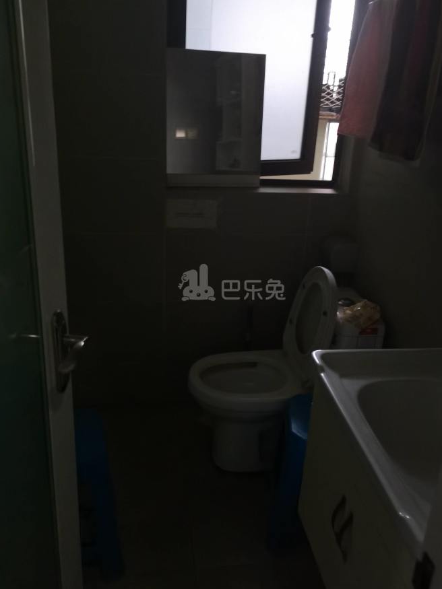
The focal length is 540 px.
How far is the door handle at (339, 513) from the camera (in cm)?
115.9
